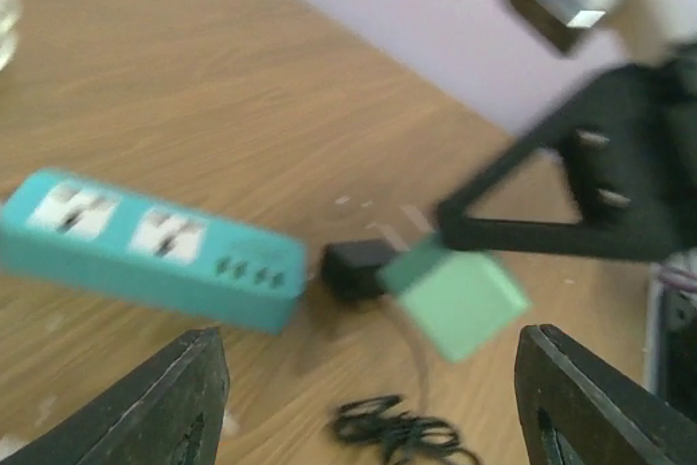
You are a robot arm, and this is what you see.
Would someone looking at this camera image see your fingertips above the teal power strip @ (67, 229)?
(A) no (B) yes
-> (A) no
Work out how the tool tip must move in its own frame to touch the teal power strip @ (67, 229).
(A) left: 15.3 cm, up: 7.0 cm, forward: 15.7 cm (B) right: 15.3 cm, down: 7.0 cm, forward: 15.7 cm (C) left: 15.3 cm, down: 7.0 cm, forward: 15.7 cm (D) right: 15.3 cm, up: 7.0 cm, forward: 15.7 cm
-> (C) left: 15.3 cm, down: 7.0 cm, forward: 15.7 cm
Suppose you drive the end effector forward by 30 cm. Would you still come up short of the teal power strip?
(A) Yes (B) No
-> (B) No
